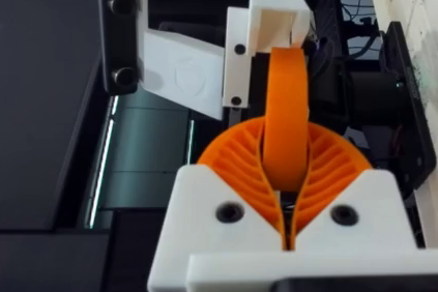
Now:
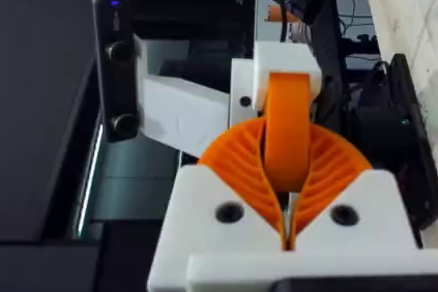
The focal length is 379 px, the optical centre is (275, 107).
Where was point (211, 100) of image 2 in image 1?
[208, 53]
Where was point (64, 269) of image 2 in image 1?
[76, 255]
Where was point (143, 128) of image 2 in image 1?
[143, 83]
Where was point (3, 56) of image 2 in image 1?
[14, 50]
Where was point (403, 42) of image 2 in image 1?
[399, 10]
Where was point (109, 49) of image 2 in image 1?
[111, 2]
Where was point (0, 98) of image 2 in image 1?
[12, 91]
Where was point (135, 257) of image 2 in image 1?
[144, 243]
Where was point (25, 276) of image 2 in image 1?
[38, 262]
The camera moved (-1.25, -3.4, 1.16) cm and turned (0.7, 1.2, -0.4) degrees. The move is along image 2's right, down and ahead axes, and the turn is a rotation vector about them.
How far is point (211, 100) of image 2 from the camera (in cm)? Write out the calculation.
In image 1: (208, 53)
Lens distortion: small
Corrected for the turn = (208, 53) rotated by (-0.7, -1.2, 0.4) degrees = (200, 57)
Parallax in y = 57 - 100 = -43 px
Pixels from centre = 57 - 107 = -50 px
Depth = (focal length * move down - pixels from centre * move ahead) / parallax = (379 * (-3.4) - (-50) * 1.16) / (-43) = (-1288.6 - (-58)) / (-43) = -1230.6 / (-43) = 28.6 cm
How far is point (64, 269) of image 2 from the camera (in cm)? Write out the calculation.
In image 1: (76, 255)
Lens distortion: small
Corrected for the turn = (76, 255) rotated by (-0.7, -1.2, 0.4) degrees = (64, 261)
Parallax in y = 261 - 269 = -8 px, too small to triangulate
Depth ≈ 182.3 cm
